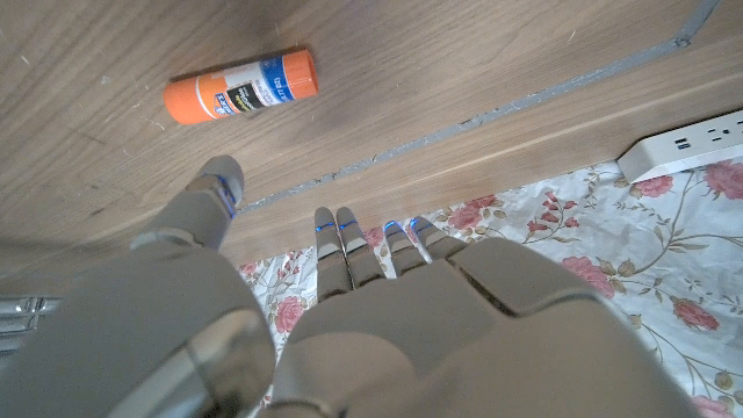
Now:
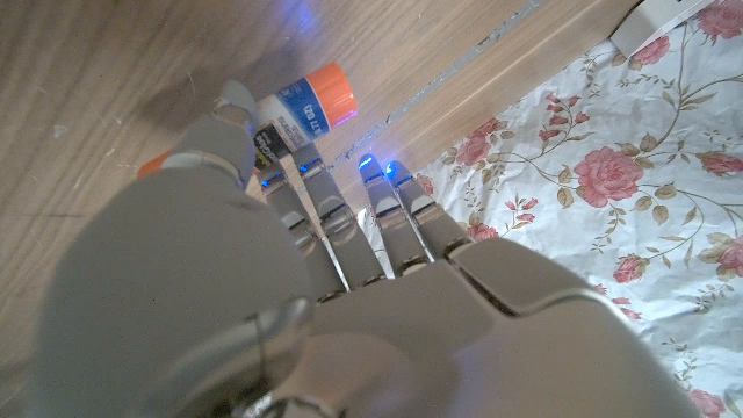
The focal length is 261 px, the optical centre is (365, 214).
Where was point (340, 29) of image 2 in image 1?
[325, 76]
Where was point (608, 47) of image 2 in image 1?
[614, 168]
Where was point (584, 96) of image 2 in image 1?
[580, 205]
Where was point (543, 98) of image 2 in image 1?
[543, 193]
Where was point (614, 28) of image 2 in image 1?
[621, 153]
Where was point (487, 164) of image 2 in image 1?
[473, 233]
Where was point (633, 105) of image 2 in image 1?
[623, 228]
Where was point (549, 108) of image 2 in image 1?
[545, 204]
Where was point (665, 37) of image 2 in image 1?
[670, 177]
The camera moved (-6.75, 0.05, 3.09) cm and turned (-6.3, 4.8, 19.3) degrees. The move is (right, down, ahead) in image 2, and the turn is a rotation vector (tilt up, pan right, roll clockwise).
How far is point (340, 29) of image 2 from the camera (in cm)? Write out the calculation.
In image 1: (325, 76)
Lens distortion: small, but non-square pixels can throw off triangulation
Estimated depth ≈ 15.7 cm
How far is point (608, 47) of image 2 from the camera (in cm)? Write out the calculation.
In image 1: (614, 168)
Lens distortion: small, but non-square pixels can throw off triangulation
Estimated depth ≈ 42.7 cm
